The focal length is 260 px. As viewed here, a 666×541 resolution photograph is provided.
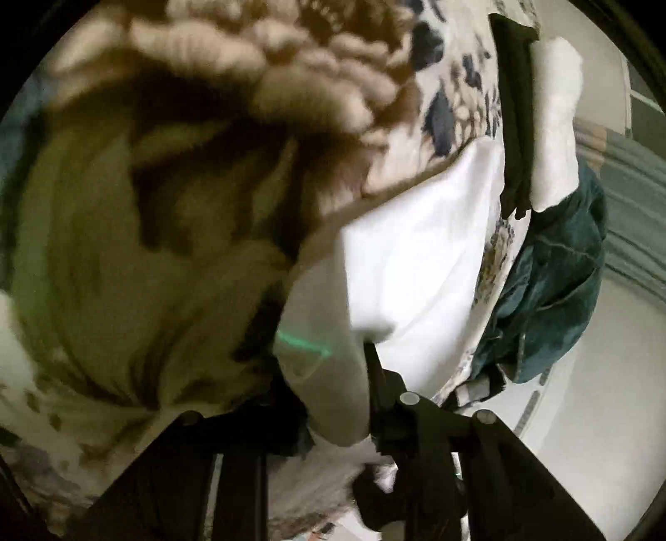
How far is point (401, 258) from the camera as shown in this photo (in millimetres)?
115

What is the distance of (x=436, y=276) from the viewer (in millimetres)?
148

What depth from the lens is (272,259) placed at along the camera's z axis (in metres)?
0.082

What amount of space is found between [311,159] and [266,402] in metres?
0.080

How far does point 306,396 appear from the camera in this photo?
7.8 cm

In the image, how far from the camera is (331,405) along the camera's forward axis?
7.7cm

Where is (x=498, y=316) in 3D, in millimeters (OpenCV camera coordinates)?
(370, 77, 488)

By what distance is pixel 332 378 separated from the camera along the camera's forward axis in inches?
3.06

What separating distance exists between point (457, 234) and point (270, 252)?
0.403 feet

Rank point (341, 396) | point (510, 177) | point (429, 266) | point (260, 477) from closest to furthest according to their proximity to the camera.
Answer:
point (260, 477), point (341, 396), point (429, 266), point (510, 177)

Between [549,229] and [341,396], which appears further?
[549,229]

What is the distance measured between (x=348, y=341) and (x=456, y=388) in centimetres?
61.3

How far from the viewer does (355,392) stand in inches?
3.05

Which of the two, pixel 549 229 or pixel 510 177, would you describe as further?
pixel 549 229

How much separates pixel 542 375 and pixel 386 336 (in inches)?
38.11

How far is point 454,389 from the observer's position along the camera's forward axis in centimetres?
55.2

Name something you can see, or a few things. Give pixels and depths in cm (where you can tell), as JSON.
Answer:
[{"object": "dark teal garment", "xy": [553, 291], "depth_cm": 50.5}, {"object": "white cloth", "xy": [555, 125]}, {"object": "white table", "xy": [591, 416]}]

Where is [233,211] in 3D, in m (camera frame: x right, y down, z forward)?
(-0.029, -0.020, 0.068)
